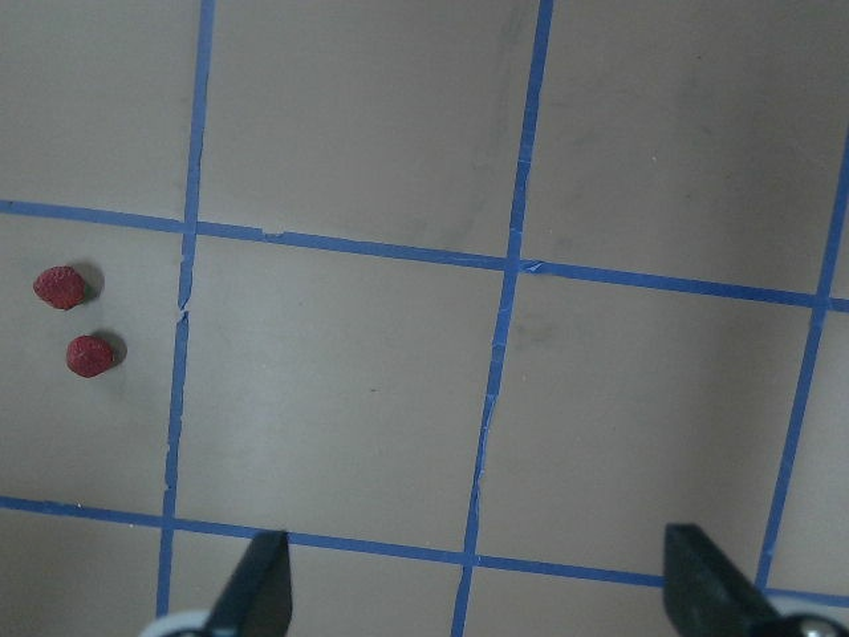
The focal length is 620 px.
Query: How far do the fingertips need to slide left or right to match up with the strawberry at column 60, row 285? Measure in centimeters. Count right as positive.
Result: -27.9
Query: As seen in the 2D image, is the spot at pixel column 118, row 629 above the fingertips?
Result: no
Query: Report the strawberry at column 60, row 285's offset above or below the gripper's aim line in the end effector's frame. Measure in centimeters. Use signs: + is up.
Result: 5.3
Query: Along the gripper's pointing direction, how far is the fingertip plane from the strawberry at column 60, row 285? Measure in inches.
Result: 11.3
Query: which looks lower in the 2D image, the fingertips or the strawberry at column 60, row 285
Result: the fingertips
